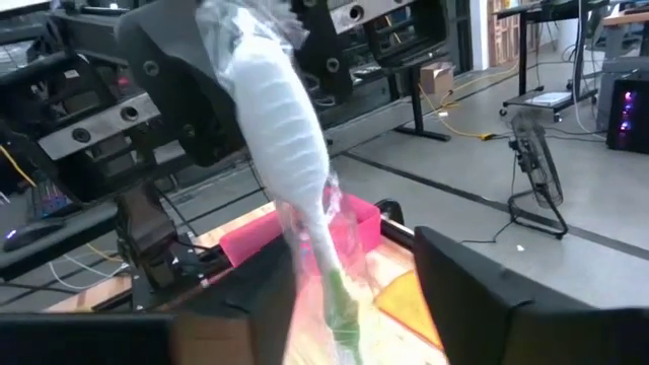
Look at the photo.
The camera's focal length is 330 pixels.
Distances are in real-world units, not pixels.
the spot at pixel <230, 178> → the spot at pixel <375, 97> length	233cm
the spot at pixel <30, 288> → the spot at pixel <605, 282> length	342cm
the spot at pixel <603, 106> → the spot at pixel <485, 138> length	88cm
